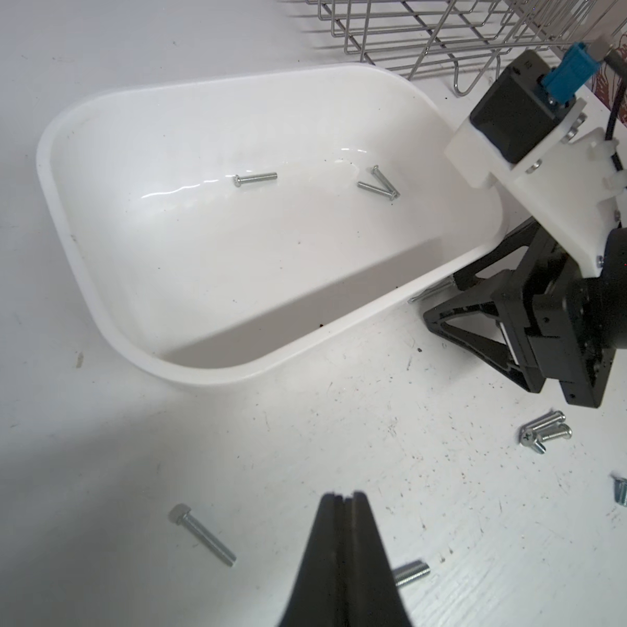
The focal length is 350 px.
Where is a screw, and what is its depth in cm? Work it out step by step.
Pixel: (272, 175)
Opposite edges: (234, 181), (276, 178)
Apparent size = √((276 − 234)² + (181 − 178)²) = 42 px
Actual size ≈ 3.1 cm
Distance = focal length × actual size / apparent size = 350 × 3.1 / 42 = 25.8 cm
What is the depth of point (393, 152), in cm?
29.7
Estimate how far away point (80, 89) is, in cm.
26.2
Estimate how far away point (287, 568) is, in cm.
16.9
